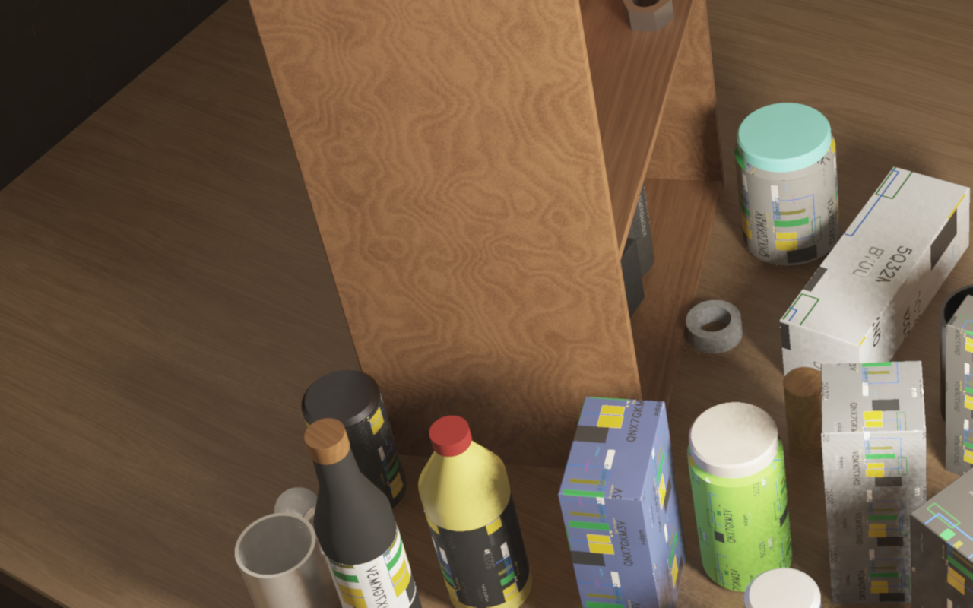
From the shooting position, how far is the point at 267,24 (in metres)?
1.34

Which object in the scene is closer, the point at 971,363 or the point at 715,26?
the point at 971,363

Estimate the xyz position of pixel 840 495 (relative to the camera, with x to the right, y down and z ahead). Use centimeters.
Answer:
(25.8, 13.9, 137.7)

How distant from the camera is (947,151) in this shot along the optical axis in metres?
1.82

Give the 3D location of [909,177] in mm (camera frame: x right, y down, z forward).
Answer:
(381, -114, 1701)

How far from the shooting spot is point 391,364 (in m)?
1.57

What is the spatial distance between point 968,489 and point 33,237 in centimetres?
107.4

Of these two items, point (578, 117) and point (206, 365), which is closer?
point (578, 117)

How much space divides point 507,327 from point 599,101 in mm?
211

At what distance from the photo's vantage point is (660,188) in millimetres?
1842

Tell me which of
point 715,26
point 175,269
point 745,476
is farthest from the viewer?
point 715,26

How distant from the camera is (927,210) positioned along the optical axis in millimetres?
1666

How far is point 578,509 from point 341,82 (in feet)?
1.16

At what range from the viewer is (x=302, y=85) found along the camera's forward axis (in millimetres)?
1376

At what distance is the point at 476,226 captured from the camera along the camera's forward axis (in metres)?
1.43

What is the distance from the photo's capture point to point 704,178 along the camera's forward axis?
1.84 meters

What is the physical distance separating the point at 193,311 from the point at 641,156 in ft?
1.78
